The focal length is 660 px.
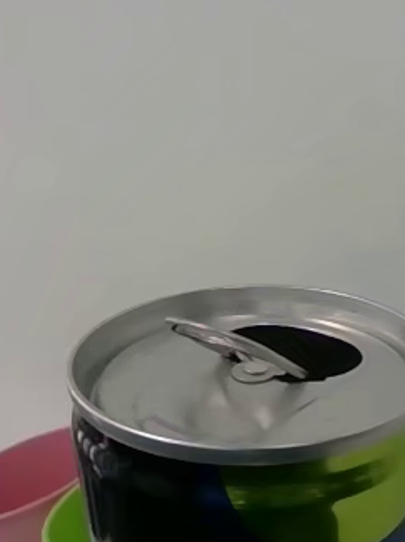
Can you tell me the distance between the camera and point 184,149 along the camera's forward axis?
0.437 metres

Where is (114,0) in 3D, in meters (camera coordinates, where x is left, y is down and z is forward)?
(0.055, -0.169, 0.438)

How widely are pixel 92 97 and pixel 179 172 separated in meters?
0.088

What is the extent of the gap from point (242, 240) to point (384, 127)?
0.123m

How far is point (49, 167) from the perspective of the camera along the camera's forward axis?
538mm

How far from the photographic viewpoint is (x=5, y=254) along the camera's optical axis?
0.623 metres

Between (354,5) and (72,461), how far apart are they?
46.2 cm

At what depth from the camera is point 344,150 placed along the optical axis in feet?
1.183

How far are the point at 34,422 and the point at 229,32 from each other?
48.0 centimetres

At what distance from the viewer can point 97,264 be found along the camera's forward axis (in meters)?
0.539

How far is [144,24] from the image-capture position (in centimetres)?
42.7

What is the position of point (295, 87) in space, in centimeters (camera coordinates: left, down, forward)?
(-5.2, -10.0, 36.9)

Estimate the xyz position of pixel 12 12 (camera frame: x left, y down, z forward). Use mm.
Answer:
(137, -186, 509)

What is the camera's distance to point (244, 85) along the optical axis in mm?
392

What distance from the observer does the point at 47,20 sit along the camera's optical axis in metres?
0.486

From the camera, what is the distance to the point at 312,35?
35.3 cm
